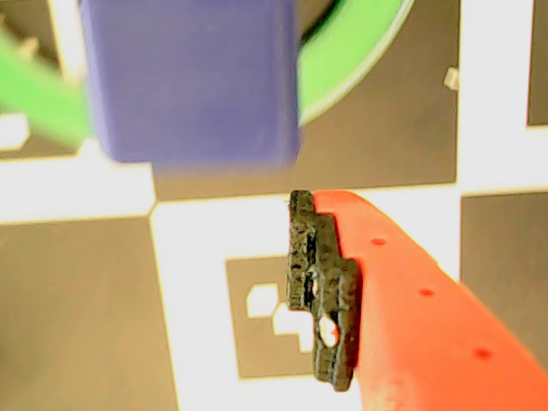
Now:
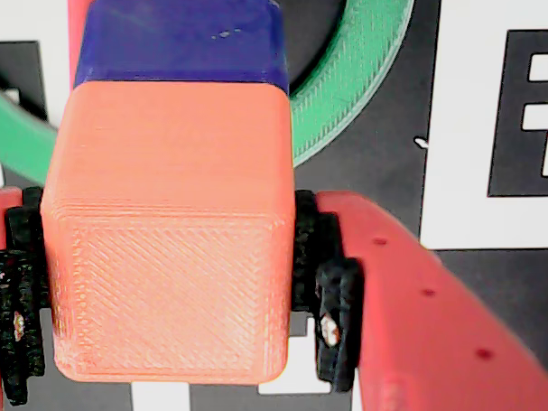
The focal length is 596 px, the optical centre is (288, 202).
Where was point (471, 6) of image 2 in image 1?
out of view
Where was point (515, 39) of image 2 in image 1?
out of view
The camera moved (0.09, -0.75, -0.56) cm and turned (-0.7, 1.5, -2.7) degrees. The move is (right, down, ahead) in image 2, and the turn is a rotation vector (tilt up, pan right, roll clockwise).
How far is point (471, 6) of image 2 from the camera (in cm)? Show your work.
Same point in image 1: out of view, so can't triangulate
Depth by eye ≈ 13.5 cm
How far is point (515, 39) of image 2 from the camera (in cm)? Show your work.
Same point in image 1: out of view, so can't triangulate
Depth by eye ≈ 13.8 cm
